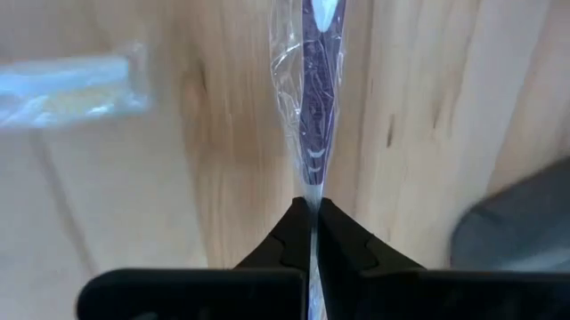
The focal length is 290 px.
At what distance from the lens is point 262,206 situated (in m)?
0.13

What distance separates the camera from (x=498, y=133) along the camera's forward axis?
0.16 m

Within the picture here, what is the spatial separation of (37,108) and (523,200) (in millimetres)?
240

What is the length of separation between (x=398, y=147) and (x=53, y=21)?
0.459ft

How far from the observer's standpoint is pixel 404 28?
4.62 inches

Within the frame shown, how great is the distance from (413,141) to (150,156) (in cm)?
12.0

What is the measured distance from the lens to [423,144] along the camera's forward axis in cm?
14.7

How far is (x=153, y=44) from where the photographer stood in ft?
0.30

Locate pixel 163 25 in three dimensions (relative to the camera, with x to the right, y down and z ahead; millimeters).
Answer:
(-39, -43, 91)

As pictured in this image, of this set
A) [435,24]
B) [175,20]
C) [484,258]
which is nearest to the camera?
[175,20]

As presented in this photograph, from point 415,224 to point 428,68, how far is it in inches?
3.59

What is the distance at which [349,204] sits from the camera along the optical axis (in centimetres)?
14.8

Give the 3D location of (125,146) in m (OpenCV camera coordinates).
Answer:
(-0.057, -0.005, 0.101)

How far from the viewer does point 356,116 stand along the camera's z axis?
12.7 cm

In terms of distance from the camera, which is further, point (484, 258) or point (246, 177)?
point (484, 258)

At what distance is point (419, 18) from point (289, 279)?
0.12 metres

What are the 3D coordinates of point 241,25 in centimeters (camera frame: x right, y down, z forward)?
(-1.5, -4.6, 9.8)

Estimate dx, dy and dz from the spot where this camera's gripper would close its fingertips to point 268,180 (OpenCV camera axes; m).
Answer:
(-0.018, -0.010, 0.017)

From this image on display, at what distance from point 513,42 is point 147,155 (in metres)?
0.17

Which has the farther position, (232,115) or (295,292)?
(232,115)

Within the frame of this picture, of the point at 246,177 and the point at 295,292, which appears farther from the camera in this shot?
the point at 246,177

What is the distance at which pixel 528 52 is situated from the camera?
0.472 feet

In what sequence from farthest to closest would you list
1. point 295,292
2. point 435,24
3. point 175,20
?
point 435,24, point 175,20, point 295,292

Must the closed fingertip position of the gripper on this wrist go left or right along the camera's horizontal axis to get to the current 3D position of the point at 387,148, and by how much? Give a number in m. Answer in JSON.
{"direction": "right", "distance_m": 0.039}

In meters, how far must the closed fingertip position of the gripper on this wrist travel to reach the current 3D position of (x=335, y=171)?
0.03

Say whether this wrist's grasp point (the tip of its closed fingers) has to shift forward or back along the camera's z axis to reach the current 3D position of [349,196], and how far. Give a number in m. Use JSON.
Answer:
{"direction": "forward", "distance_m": 0.036}

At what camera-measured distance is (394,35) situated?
0.12 m
